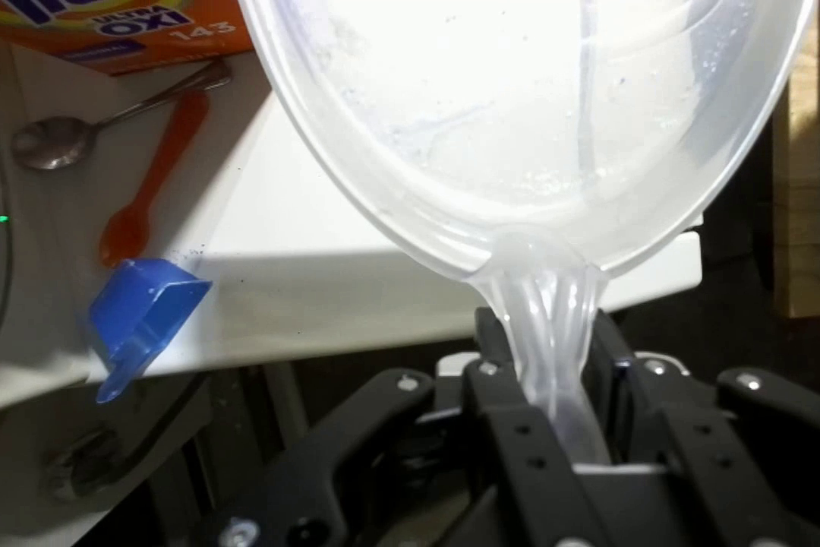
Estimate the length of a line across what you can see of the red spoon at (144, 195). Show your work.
Physical size ≈ 15.8 cm
Opposite edges: (111, 267), (192, 92)
Size in the image = √((192 - 111)² + (267 - 92)²) = 193 px
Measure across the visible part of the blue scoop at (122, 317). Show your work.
Physical size ≈ 7.1 cm
Opposite edges: (95, 297), (163, 348)
Size in the image = √((163 - 95)² + (348 - 297)²) = 85 px
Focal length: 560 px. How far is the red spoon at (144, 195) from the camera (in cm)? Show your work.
Depth = focal length · physical size / size in the image = 560 · 15.8 / 193 = 45.8 cm
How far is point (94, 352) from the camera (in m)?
0.477
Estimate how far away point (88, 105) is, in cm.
44.7
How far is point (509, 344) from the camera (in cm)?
14.6
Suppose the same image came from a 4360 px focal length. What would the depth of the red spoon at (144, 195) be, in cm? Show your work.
Depth = focal length · physical size / size in the image = 4360 · 15.8 / 193 = 356.9 cm
